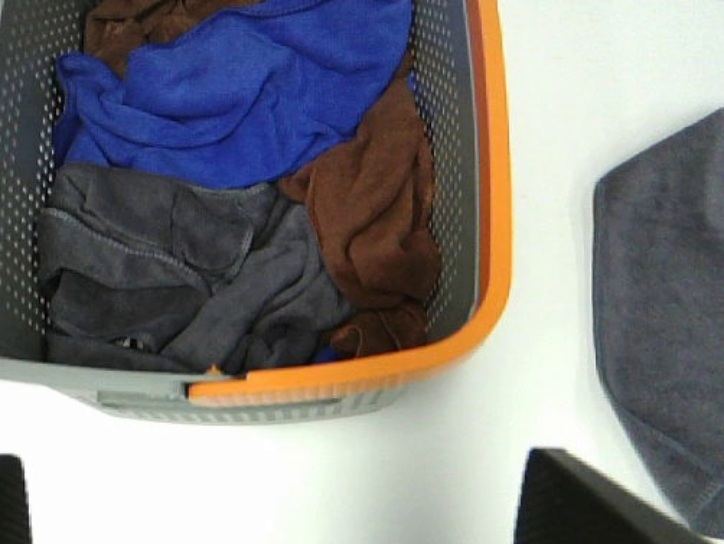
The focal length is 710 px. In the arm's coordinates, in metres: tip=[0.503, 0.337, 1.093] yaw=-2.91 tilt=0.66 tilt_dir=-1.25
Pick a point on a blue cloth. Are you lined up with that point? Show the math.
Blue cloth: at (232, 104)
Going straight down, the gripper lands at: (294, 521)
Error right in the picture ≈ -0.043 m
Error up in the picture ≈ 0.275 m
Picture right, in the arm's axes = (cos(yaw), sin(yaw)) = (cos(-2.91), sin(-2.91)) = (-0.973, -0.230)
Picture up, in the arm's axes = (-sin(yaw), cos(yaw)) = (0.230, -0.973)
Move = error right × picture right + error up × picture up = -0.043 × (-0.973, -0.230) + 0.275 × (0.230, -0.973) = (0.105, -0.258) m
Goal = tip + move = (0.503, 0.337) + (0.105, -0.258) = (0.608, 0.079) m
Distance to move = √(0.105² + (-0.258)²) = 0.279 m
Lined up (within 0.02 m)? 0.279 ≥ 0.02, so no
